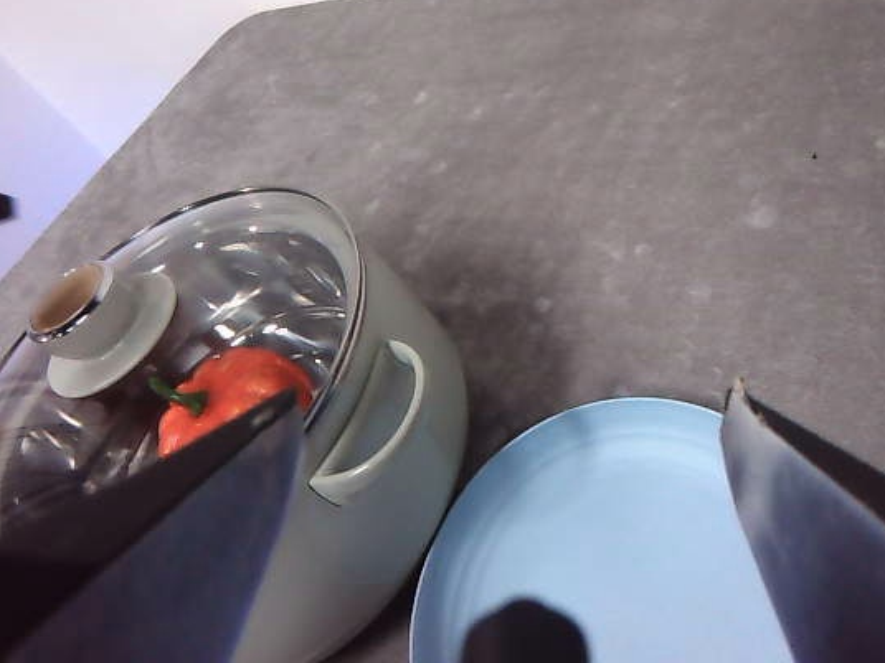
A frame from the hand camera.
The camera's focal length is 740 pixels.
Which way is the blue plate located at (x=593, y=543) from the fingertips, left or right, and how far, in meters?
Should be 0.040 m right.
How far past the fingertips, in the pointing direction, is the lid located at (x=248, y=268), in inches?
It's 11.9 in.
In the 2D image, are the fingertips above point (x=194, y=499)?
Yes.
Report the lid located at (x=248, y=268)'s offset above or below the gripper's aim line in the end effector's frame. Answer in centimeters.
It's 9.2 cm down.
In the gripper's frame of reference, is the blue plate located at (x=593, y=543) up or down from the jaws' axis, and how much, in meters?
Go 0.190 m down.
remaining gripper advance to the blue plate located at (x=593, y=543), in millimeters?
179 mm more.
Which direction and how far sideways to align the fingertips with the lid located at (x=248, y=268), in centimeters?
Maybe 15.9 cm left.
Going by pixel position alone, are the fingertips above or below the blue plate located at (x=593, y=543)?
The fingertips appear above the blue plate located at (x=593, y=543) in the image.
